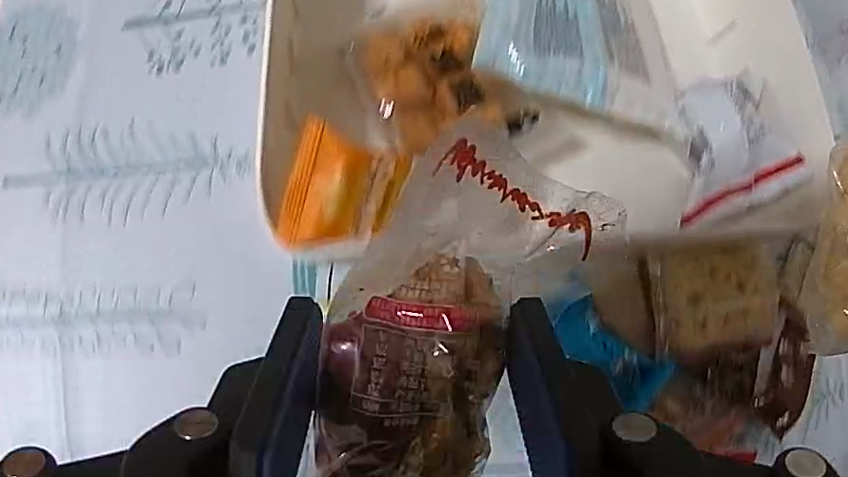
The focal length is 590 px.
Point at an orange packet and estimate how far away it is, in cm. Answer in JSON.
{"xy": [334, 190], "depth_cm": 23.5}
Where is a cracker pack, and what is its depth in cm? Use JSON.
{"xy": [710, 293], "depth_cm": 30.1}
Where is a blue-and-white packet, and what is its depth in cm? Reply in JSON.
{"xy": [562, 36], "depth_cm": 31.9}
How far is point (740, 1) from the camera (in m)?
0.356
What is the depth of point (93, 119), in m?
0.320
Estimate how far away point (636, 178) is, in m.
0.351
